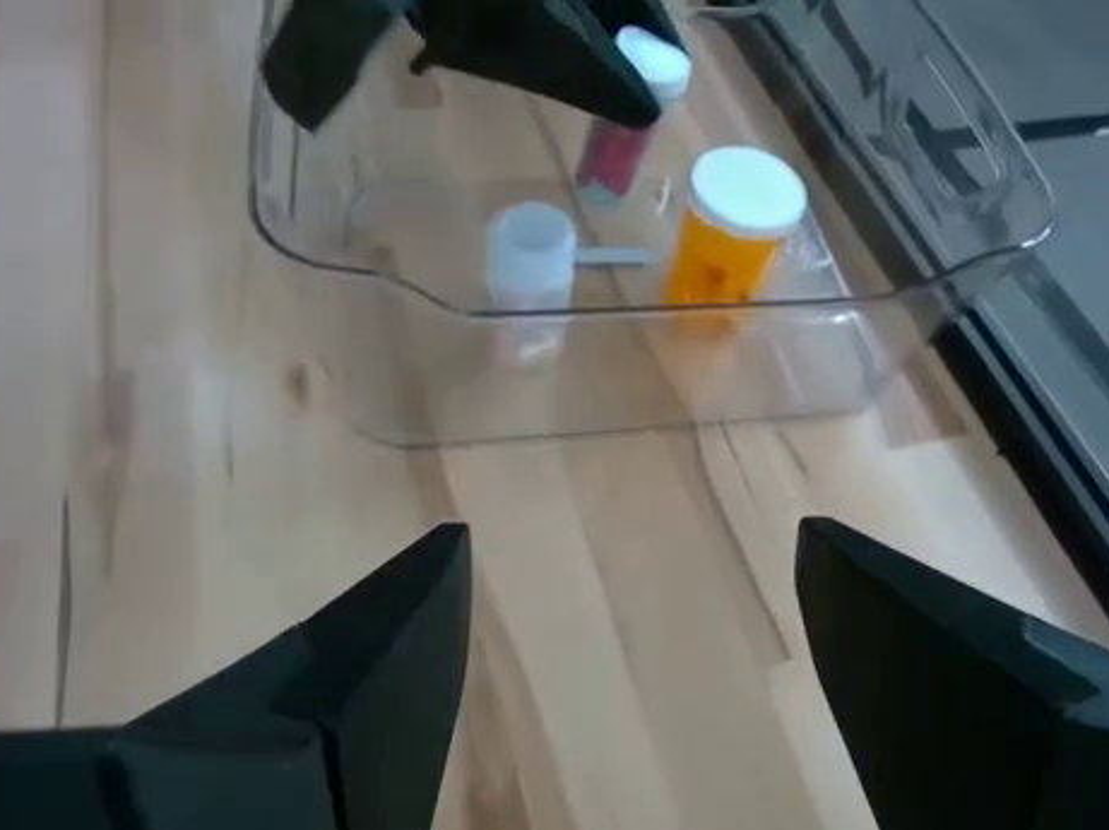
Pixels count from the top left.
Right or left: which direction should I push the white cap at [744, 184] to close its gap with the photo's centre line?
Answer: Left.
If this photo were flipped top-to-bottom, on which side of centre would the white cap at [744, 184] be: left or right?
Answer: Right.
